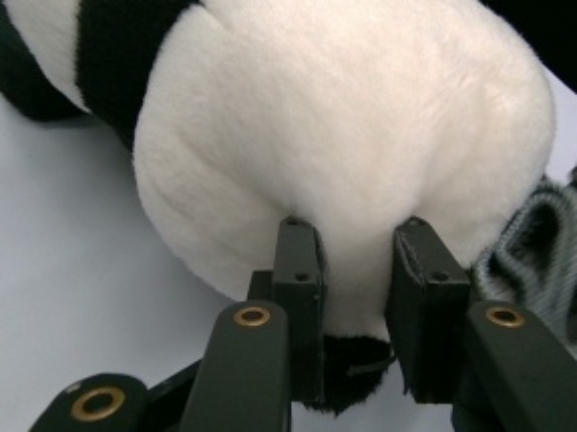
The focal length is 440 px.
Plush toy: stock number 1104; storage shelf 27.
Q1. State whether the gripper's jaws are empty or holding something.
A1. Holding something

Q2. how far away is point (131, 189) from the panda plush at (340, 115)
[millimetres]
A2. 144

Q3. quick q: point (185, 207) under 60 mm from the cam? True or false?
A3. False.

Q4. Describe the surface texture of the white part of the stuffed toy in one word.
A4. Fuzzy

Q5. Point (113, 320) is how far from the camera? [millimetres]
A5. 171

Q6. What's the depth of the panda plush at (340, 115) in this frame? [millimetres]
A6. 87

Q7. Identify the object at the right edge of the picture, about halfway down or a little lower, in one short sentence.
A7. It is a bunched-up grey cloth.

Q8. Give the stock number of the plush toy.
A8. 1104

